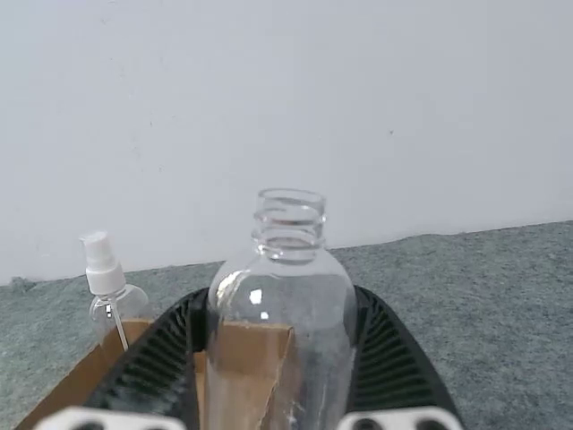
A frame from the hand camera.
I'd like the distance from the camera to the spot at (453, 245). I need it in mm.
Answer: 446 mm
Distance of the spot at (224, 30) from the lens? I need it in mm.
Answer: 381 mm
In this picture, how far from the camera is the spot at (454, 103)? I need it in mm.
Answer: 414 mm
Please compute the straight-line distance between the spot at (454, 103) and the spot at (179, 30). I need it in mm.
Answer: 280 mm
Estimate, in the real 3D scene, the distance from the spot at (223, 137) to the spot at (224, 30). I need it in mm.
Answer: 104 mm
Please verify whether the lens is less than 500 mm from the spot at (552, 343).
Answer: yep
